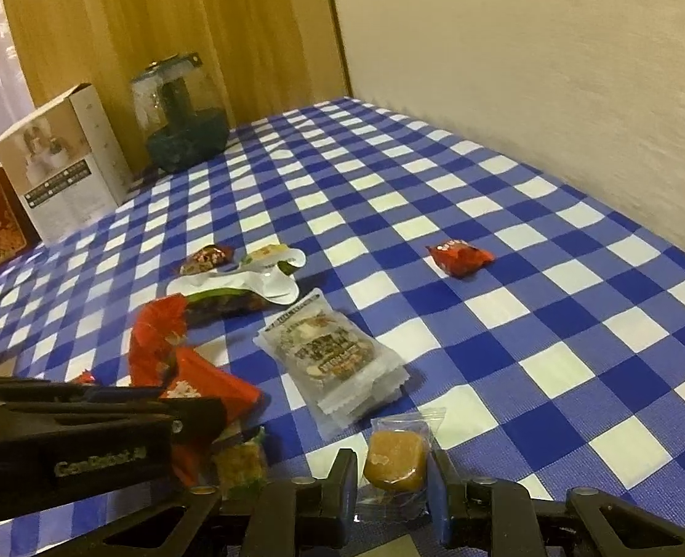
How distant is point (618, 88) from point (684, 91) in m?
0.06

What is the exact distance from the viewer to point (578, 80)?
11.61 inches

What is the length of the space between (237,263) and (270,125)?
426 millimetres

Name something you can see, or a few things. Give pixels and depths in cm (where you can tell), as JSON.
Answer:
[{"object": "checkered desk", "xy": [565, 318], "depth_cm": 22.6}, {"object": "clear-wrapped caramel candy", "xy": [394, 458]}]

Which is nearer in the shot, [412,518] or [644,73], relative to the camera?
[412,518]

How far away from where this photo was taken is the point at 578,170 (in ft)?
1.10

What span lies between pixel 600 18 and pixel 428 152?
9.48 inches

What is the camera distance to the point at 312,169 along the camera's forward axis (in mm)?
501

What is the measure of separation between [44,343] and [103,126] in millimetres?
395

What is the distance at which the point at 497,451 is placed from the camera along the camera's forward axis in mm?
172

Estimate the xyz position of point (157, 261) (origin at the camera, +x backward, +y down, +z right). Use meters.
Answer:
(-0.413, -0.020, -0.175)

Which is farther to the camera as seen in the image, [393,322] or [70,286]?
[70,286]

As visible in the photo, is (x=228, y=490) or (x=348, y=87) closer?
(x=228, y=490)

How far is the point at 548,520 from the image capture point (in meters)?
0.07

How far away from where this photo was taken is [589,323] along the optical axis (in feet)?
0.72

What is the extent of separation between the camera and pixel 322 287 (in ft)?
1.00

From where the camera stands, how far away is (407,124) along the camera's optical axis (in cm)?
55.3

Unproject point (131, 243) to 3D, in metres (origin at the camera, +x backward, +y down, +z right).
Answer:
(-0.474, -0.045, -0.234)
